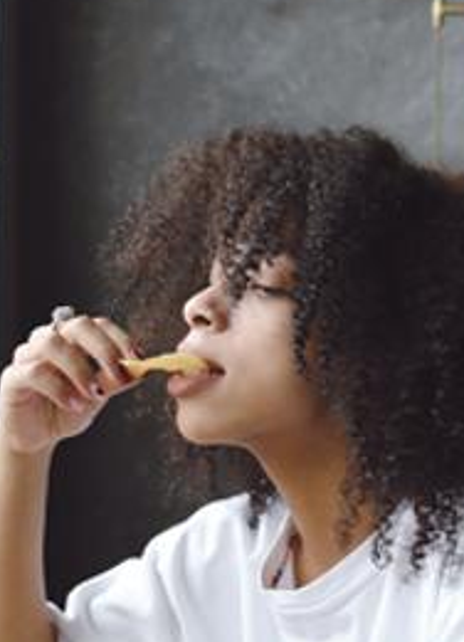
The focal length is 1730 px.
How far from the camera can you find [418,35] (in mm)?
2737

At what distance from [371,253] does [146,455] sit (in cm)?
151

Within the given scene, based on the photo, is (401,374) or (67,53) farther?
(67,53)

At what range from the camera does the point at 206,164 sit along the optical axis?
1.48m

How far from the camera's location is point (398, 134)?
2753 mm

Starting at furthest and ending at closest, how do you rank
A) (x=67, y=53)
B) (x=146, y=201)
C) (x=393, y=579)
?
1. (x=67, y=53)
2. (x=146, y=201)
3. (x=393, y=579)

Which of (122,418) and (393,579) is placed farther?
(122,418)

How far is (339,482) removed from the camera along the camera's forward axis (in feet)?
4.39

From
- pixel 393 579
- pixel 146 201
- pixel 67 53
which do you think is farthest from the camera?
pixel 67 53

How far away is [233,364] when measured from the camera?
130 centimetres

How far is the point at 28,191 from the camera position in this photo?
2738 millimetres

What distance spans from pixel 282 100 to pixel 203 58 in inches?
5.6

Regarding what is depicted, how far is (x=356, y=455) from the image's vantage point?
4.29 feet

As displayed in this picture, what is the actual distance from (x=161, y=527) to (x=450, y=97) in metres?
0.82

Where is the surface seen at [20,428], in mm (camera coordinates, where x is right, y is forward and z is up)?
(-168, 1399, -86)

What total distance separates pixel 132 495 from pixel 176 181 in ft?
4.39

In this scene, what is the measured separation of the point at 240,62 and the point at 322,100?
5.6 inches

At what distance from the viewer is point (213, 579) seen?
4.60ft

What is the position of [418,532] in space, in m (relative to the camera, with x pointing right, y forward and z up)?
(0.13, 1.25, -0.15)

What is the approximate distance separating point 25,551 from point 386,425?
33 cm

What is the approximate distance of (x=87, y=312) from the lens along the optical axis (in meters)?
2.75

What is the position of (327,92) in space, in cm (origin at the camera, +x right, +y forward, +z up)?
(15, 275, 36)

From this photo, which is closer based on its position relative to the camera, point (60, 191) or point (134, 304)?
point (134, 304)
